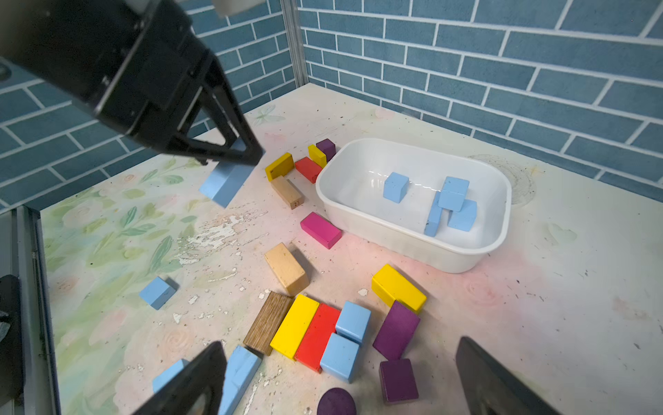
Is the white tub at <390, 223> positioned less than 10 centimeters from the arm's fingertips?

no

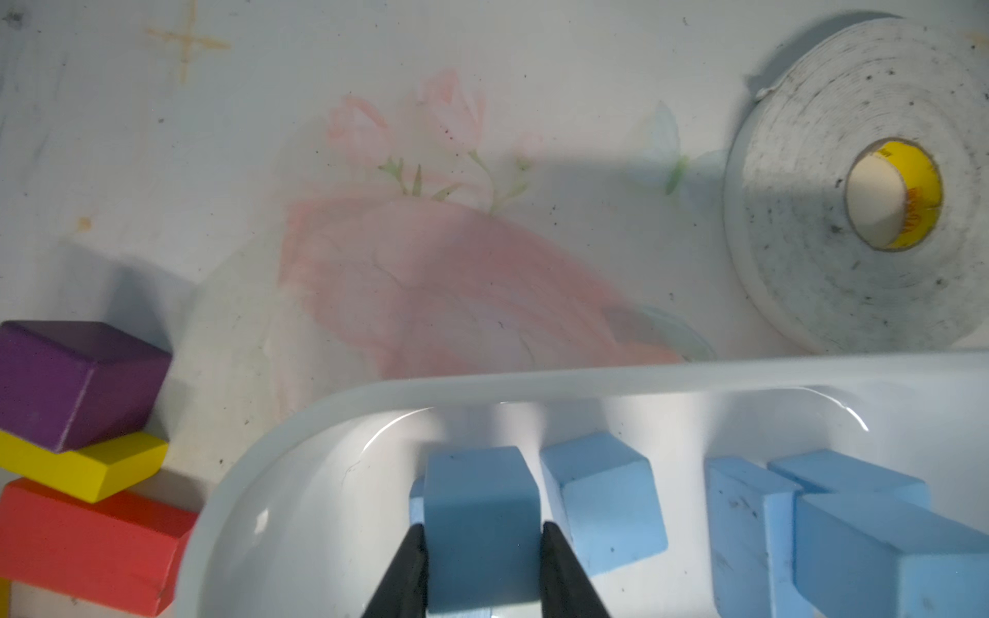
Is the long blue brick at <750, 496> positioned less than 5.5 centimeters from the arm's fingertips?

no

